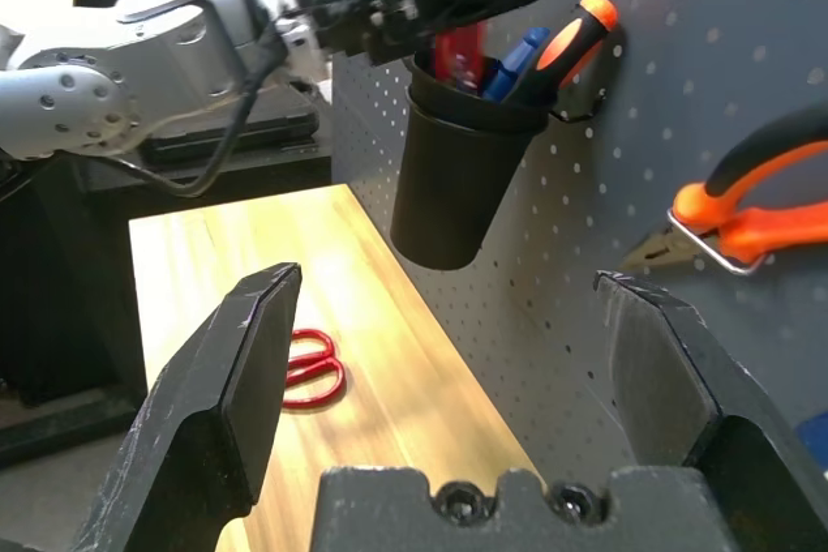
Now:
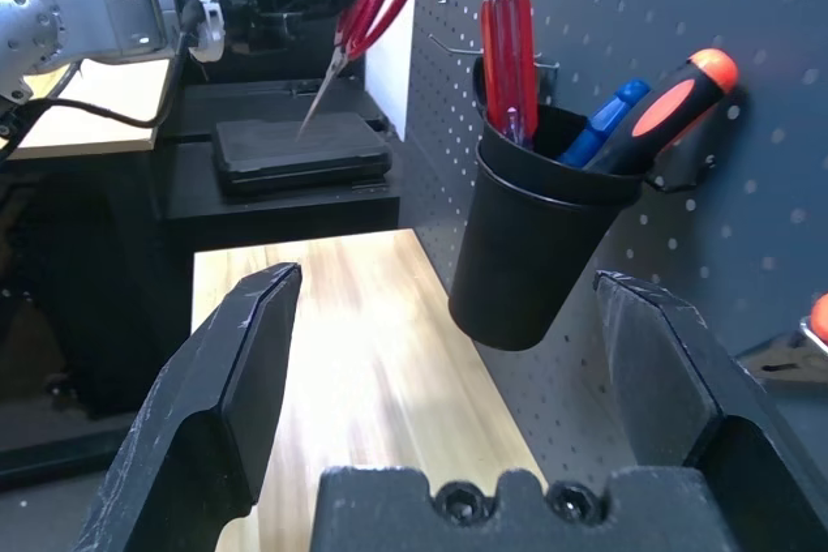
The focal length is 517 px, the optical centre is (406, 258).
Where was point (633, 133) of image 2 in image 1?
[537, 67]
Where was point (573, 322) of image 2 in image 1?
[500, 249]
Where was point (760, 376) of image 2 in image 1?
[646, 265]
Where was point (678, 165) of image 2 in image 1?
[577, 98]
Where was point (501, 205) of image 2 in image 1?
[432, 139]
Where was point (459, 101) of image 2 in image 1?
hidden
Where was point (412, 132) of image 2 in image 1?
[339, 89]
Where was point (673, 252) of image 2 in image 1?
[577, 175]
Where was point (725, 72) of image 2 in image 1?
[607, 14]
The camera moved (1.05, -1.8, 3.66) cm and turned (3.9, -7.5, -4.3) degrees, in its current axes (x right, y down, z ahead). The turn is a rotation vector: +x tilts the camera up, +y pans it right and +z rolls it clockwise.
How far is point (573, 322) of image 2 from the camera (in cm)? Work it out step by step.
Match in image 1: (500, 249)
Lens distortion: small
Corrected for the turn = (500, 249) rotated by (-3.9, 7.5, 4.3) degrees = (571, 294)
Shift in y = 294 − 322 = -28 px
Pixels from centre = 294 − 258 = 36 px
Depth = (focal length × move down − pixels from centre × move ahead) ÷ shift = (517 × (-1.8) − 36 × 3.66) ÷ (-28) = (-930.6 − 131.76) ÷ (-28) = -1062.36 ÷ (-28) = 37.9 cm
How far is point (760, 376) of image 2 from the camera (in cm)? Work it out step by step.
Match in image 1: (646, 265)
Lens distortion: small
Corrected for the turn = (646, 265) rotated by (-3.9, 7.5, 4.3) degrees = (733, 324)
Shift in y = 324 − 376 = -52 px
Pixels from centre = 324 − 258 = 66 px
Depth = (focal length × move down − pixels from centre × move ahead) ÷ shift = (517 × (-1.8) − 66 × 3.66) ÷ (-52) = (-930.6 − 241.56) ÷ (-52) = -1172.16 ÷ (-52) = 22.5 cm
